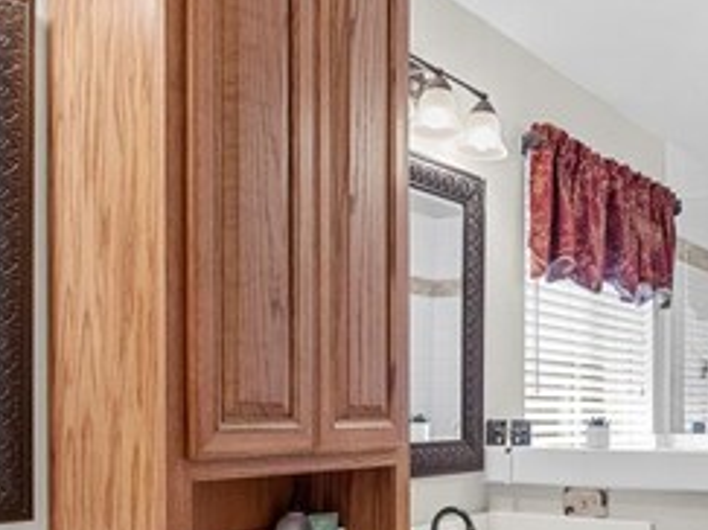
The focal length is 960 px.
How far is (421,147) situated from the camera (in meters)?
2.91

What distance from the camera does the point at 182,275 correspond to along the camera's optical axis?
1.71 meters

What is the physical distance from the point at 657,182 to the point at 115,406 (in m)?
3.26

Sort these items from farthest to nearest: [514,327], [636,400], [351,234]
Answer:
[636,400] → [514,327] → [351,234]

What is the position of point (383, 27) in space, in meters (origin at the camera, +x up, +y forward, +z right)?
(0.52, 2.24, 0.07)

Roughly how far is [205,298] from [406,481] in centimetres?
74

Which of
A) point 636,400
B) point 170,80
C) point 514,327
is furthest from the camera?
point 636,400

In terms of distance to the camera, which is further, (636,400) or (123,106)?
(636,400)

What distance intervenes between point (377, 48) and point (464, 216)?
100 centimetres

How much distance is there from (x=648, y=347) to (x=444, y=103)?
1963 mm

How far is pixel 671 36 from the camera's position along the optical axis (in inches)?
152

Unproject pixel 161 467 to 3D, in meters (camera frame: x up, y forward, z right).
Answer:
(-0.35, 1.66, -0.32)

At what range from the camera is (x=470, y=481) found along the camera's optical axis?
3000mm

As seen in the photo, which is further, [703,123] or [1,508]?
[703,123]

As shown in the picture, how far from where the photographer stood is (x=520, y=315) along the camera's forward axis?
336cm

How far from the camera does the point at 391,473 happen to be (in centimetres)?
219

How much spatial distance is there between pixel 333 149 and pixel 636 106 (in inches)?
98.1

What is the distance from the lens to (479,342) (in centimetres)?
310

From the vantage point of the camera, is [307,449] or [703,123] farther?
[703,123]

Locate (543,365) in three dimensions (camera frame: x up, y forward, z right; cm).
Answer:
(-37, 346, 70)

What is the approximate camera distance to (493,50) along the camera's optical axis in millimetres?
3315

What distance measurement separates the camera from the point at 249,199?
1.84 m

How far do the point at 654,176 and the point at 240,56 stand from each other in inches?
119
